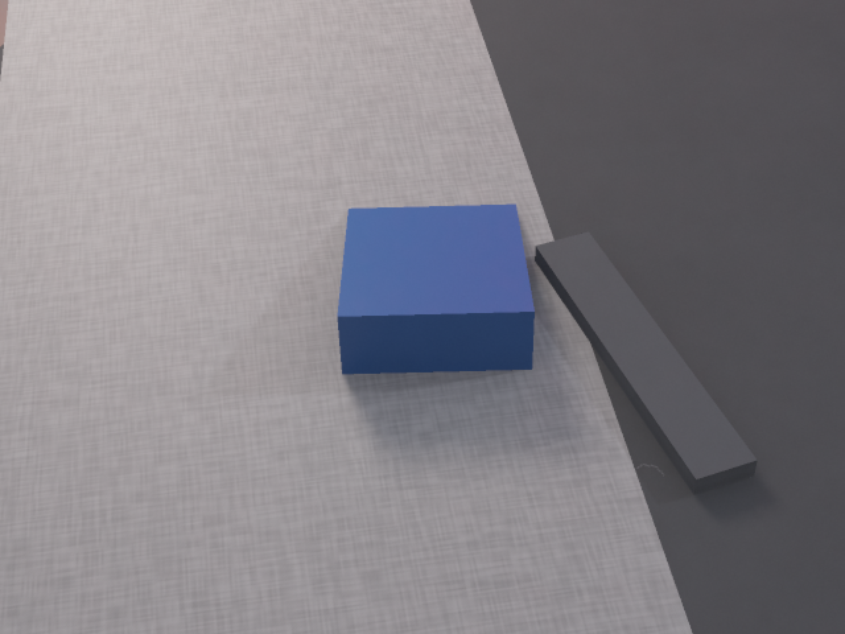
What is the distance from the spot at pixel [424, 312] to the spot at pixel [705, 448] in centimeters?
10 centimeters.
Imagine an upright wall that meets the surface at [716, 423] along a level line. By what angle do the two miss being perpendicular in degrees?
0°.
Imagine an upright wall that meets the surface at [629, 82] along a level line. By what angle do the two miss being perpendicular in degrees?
0°.
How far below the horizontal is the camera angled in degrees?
42°.
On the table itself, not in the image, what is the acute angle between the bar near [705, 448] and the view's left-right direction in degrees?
69°.
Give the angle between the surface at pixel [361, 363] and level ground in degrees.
90°.
